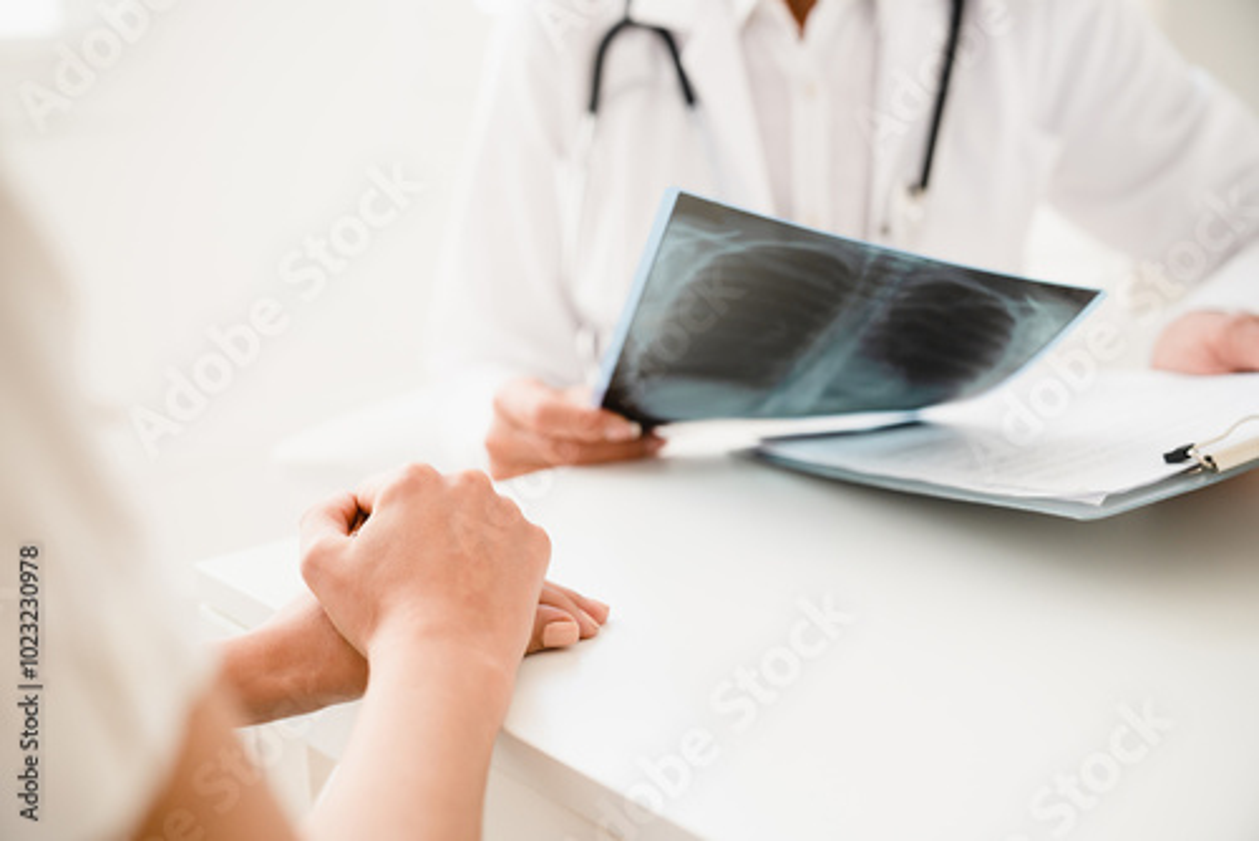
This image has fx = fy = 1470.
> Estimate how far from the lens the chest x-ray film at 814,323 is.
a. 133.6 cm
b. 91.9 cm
b
